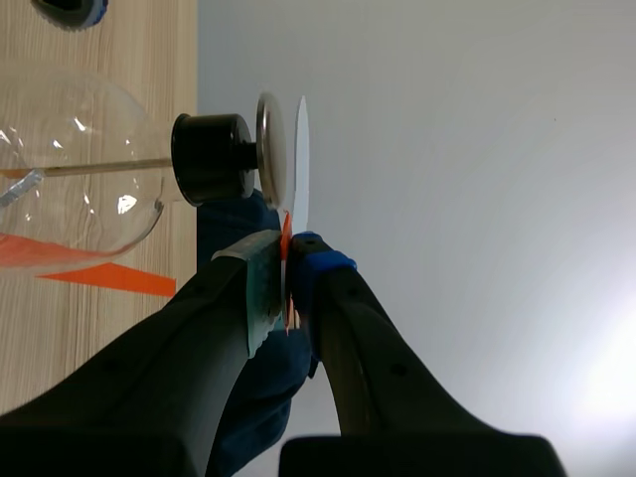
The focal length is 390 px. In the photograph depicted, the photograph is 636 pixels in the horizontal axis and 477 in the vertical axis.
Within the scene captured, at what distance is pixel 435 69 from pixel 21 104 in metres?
0.701

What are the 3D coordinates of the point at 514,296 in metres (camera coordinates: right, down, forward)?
(0.526, 0.167, 1.070)

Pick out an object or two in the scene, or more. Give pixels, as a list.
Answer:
- paddle [301, 159]

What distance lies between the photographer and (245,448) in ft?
1.814

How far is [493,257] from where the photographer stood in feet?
3.270

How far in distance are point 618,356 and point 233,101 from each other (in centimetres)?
136.9

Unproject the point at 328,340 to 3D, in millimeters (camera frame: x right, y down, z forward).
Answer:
(1, 25, 93)

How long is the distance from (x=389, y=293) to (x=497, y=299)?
307 millimetres

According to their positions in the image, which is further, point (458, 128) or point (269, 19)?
point (458, 128)

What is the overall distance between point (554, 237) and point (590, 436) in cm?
104.5

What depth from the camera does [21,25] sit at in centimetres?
22.8

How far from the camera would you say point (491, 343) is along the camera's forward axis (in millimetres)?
1174

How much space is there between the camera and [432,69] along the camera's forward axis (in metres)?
0.748

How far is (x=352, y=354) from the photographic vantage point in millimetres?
73

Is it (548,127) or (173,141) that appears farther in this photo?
(548,127)

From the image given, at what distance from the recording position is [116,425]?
0.052m

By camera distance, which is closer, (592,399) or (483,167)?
(483,167)

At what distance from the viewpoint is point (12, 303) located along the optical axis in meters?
0.204
